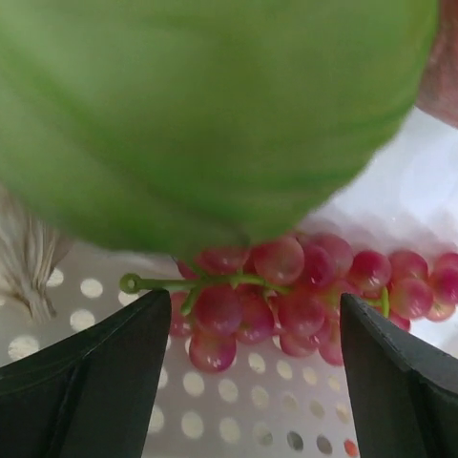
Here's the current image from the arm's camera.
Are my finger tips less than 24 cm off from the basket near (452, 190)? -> yes
